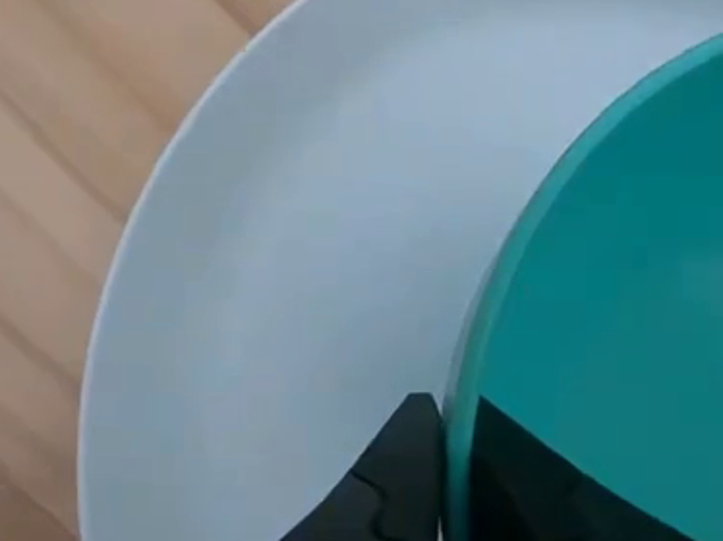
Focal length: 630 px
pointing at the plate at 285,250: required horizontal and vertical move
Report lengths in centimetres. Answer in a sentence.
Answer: I'd say 3.8 cm to the left and 1.5 cm up.
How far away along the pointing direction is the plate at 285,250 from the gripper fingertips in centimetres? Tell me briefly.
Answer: Approximately 5.7 cm.
